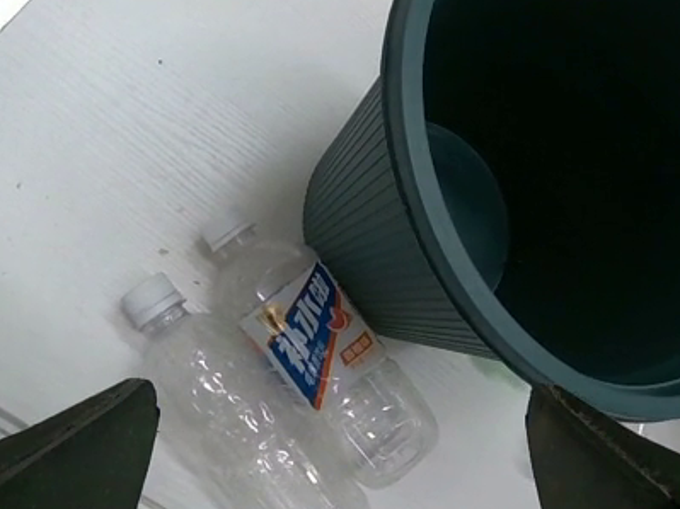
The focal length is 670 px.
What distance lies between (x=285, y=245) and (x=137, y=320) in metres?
0.098

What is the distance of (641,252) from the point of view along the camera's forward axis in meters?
0.385

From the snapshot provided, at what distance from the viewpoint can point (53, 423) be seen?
116mm

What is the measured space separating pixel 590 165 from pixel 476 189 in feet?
0.336

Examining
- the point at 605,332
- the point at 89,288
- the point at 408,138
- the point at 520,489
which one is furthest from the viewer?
the point at 520,489

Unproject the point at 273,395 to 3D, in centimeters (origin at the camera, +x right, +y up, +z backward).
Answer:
(-4.0, -8.5, -39.8)

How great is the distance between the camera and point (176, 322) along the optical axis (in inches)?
15.63

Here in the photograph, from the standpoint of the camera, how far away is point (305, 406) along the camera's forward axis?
398 millimetres

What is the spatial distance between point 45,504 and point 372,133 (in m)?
0.226

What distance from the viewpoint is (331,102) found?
488mm

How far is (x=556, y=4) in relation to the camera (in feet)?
1.170

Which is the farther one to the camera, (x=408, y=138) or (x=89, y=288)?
(x=89, y=288)

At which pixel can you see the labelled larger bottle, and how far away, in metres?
(324, 353), 0.395 metres

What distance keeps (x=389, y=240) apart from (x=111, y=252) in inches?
8.17

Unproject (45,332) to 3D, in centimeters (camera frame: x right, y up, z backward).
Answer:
(-17.9, -4.8, -40.8)

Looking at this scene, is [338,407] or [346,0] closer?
[338,407]

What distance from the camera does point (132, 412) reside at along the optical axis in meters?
0.137

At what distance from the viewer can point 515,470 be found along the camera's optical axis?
49.5 cm
